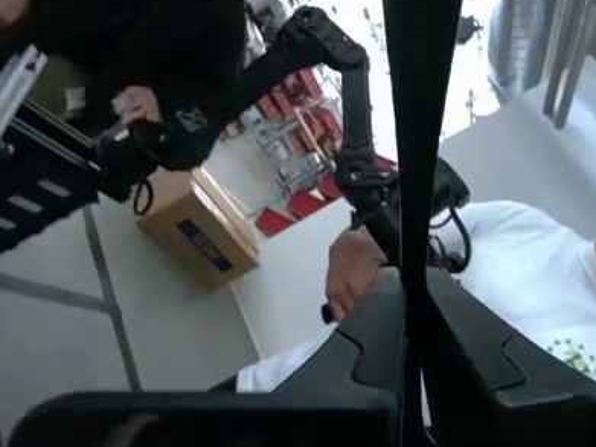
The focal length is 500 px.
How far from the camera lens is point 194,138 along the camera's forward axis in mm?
739

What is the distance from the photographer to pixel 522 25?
3509mm

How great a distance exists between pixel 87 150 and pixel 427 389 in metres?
0.743

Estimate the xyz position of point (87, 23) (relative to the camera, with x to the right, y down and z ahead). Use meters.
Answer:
(-0.218, -0.210, 0.544)

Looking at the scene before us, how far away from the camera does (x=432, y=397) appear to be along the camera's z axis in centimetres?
8.4

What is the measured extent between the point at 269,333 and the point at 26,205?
3.137m

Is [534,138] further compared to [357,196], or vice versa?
[534,138]

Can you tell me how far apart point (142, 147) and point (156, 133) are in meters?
0.032

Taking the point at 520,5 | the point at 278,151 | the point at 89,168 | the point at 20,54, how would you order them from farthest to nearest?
the point at 278,151
the point at 520,5
the point at 89,168
the point at 20,54

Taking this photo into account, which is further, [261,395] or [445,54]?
[445,54]

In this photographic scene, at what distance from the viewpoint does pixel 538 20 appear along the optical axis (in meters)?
3.497

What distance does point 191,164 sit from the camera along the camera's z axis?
0.778 metres

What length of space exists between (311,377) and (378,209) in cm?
54.7

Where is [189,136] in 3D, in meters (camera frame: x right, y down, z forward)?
(-0.152, -0.126, 0.734)

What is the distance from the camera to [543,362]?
0.202 ft

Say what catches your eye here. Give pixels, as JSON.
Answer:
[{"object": "white shirt", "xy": [595, 327]}]

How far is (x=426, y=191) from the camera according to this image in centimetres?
8.0

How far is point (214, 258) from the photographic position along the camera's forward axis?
3.558 m
